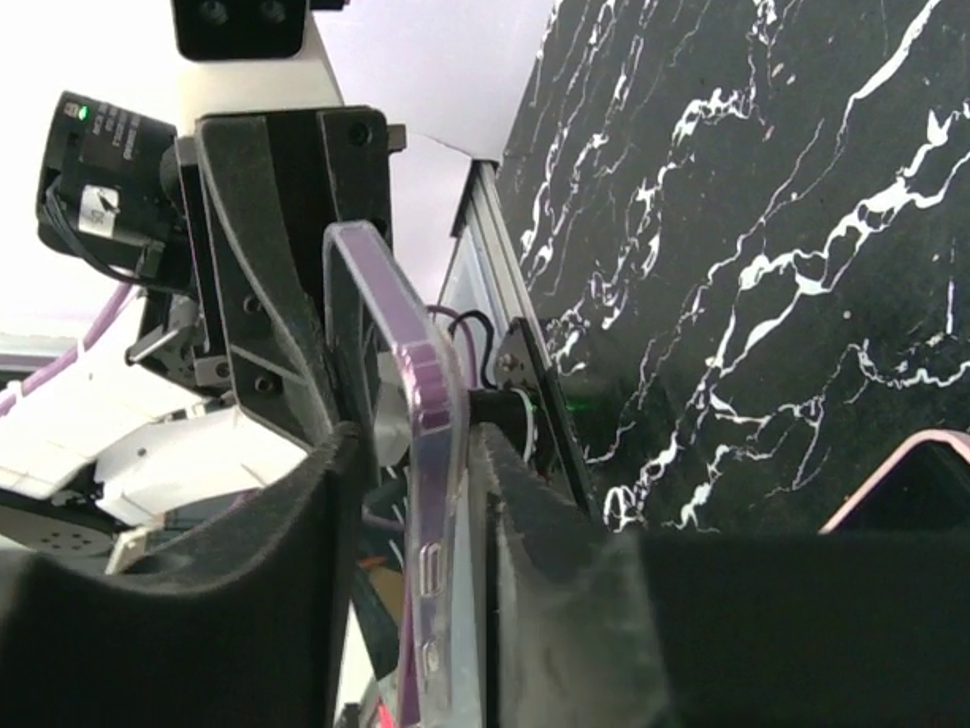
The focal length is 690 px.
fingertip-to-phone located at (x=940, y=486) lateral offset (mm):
right: 162
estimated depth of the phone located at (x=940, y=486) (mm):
213
